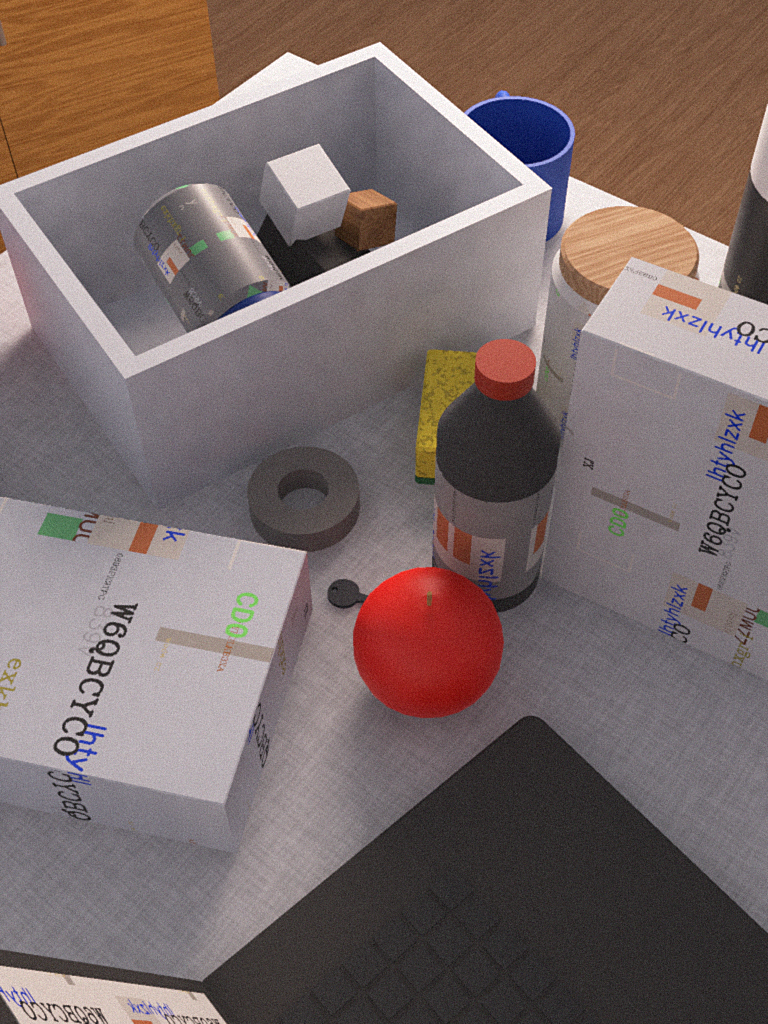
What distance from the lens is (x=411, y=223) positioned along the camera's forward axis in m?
0.943

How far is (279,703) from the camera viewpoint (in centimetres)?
68.3

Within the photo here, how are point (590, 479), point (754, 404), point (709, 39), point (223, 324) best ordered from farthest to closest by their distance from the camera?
point (709, 39) → point (223, 324) → point (590, 479) → point (754, 404)

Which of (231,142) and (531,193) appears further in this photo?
(231,142)

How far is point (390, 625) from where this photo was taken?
64.3cm

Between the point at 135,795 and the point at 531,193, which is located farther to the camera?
the point at 531,193

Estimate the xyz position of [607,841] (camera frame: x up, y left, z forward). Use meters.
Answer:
(-0.169, -0.115, 0.631)

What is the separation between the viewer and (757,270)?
2.469 ft

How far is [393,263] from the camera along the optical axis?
0.747 meters

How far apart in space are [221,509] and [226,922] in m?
0.264

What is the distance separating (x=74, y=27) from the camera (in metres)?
1.826

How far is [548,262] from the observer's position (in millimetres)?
919

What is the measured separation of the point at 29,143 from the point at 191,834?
1.559 m

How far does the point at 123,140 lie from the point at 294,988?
0.543 meters

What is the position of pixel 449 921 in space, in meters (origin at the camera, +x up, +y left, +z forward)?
(-0.202, -0.032, 0.606)

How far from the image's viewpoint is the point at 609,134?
7.976 feet

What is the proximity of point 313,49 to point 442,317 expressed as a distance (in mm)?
2013
